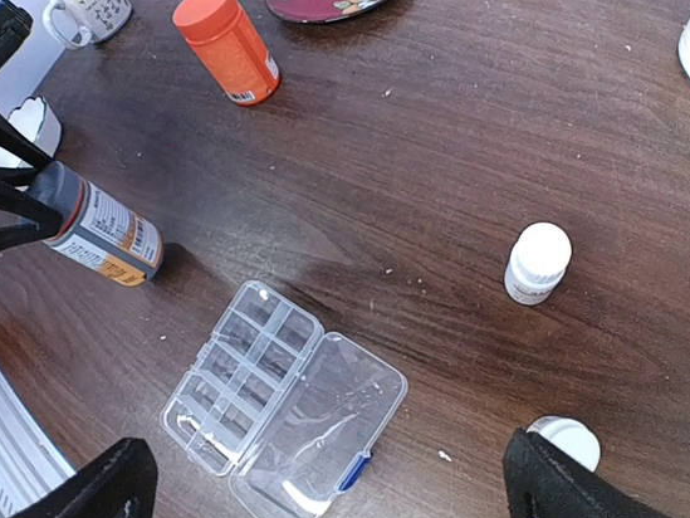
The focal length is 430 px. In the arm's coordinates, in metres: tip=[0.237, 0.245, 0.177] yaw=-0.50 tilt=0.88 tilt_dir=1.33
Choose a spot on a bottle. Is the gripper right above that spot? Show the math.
Bottle: at (214, 24)
Where the gripper would land: (411, 437)
Offset right in the picture ≈ -0.104 m
Offset up in the picture ≈ 0.280 m
Picture right, in the arm's axes = (cos(yaw), sin(yaw)) = (cos(-0.50), sin(-0.50)) = (0.878, -0.479)
Picture up, in the arm's axes = (-sin(yaw), cos(yaw)) = (0.479, 0.878)
Move = offset right · picture right + offset up · picture up = -0.104 · (0.878, -0.479) + 0.280 · (0.479, 0.878) = (0.043, 0.296) m
New position = tip + move = (0.237, 0.245) + (0.043, 0.296) = (0.280, 0.541) m
Length of the move = √(0.043² + 0.296²) = 0.299 m
Lined up (within 0.02 m)? 0.299 ≥ 0.02, so no
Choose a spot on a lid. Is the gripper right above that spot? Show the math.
Lid: at (282, 404)
Where the gripper would land: (411, 437)
Offset right in the picture ≈ -0.084 m
Offset up in the picture ≈ 0.024 m
Picture right, in the arm's axes = (cos(yaw), sin(yaw)) = (cos(-0.50), sin(-0.50)) = (0.878, -0.479)
Picture up, in the arm's axes = (-sin(yaw), cos(yaw)) = (0.479, 0.878)
Move = offset right · picture right + offset up · picture up = -0.084 · (0.878, -0.479) + 0.024 · (0.479, 0.878) = (-0.062, 0.061) m
New position = tip + move = (0.237, 0.245) + (-0.062, 0.061) = (0.175, 0.306) m
Length of the move = √((-0.062)² + 0.061²) = 0.087 m
Lined up (within 0.02 m)? 0.087 ≥ 0.02, so no
